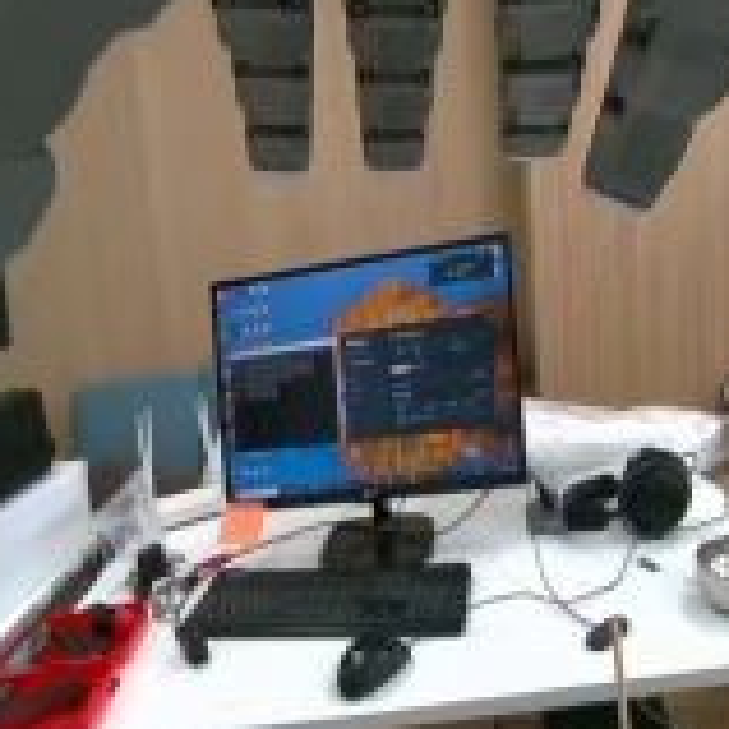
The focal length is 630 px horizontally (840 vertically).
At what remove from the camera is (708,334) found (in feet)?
8.570

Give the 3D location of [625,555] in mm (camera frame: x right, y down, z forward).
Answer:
(417, 231, 1009)

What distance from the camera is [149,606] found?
108.3 cm

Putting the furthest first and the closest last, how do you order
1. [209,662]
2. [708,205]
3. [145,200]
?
[145,200] > [708,205] > [209,662]

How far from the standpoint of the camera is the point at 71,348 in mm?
2925

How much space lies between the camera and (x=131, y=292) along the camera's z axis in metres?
2.892

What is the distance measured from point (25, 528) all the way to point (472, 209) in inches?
82.41

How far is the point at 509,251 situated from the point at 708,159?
1.901 metres

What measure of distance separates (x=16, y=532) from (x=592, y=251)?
219.8cm

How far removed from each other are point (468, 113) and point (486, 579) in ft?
6.777

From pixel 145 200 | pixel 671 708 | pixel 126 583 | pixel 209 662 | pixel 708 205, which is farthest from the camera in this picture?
pixel 145 200

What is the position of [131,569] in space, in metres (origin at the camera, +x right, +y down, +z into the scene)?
(-0.458, 0.304, 1.222)

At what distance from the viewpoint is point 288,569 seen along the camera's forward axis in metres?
1.099

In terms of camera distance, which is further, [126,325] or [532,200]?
[126,325]

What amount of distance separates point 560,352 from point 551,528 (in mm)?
1587

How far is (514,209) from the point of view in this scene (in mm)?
2789

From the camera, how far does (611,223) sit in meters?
2.572

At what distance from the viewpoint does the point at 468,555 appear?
1.089 m

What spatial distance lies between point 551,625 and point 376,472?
37.4cm

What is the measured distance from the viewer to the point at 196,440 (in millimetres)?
2741

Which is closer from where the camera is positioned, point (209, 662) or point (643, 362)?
point (209, 662)

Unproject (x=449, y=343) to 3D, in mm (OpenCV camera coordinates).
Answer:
(148, -26, 1105)

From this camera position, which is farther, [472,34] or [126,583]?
[472,34]
